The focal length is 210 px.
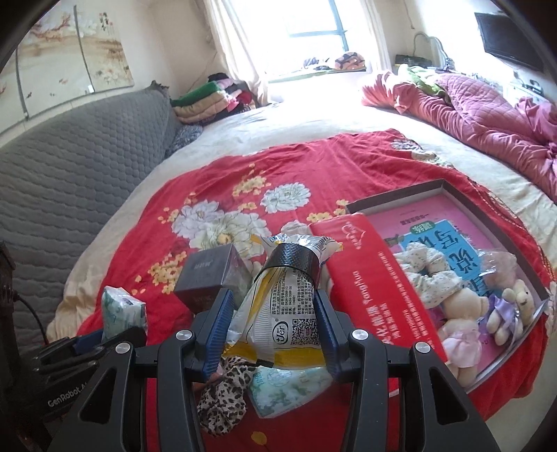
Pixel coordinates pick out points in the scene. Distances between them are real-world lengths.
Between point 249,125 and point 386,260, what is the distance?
1.19 m

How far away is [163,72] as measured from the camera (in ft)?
5.57

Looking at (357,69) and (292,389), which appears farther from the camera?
(357,69)

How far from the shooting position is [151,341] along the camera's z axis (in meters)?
0.25

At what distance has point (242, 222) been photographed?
412 mm

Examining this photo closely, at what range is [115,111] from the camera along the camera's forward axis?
0.81 m

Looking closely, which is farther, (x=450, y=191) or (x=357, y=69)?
(x=357, y=69)

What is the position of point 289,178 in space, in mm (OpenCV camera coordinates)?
(36, -141, 499)

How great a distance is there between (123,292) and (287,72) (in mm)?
3316

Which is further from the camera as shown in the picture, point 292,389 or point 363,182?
point 363,182

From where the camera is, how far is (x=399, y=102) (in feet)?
2.32

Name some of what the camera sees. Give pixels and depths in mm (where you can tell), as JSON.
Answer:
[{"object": "yellow-and-white packet", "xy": [281, 316], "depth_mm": 102}, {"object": "window", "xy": [313, 21]}]

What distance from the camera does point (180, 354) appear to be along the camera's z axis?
6.3 centimetres

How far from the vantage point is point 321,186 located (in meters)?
0.43

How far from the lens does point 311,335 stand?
9.9 cm

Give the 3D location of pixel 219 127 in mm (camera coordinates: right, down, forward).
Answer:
(-384, -773, 1326)

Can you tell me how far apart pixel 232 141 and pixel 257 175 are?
0.49 metres

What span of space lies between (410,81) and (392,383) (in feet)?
3.94
